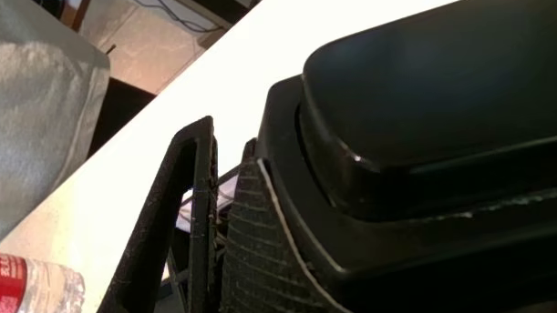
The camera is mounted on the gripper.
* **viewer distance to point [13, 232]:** 75 cm.
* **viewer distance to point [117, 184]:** 60 cm.
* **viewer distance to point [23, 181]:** 75 cm.
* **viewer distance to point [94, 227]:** 60 cm.
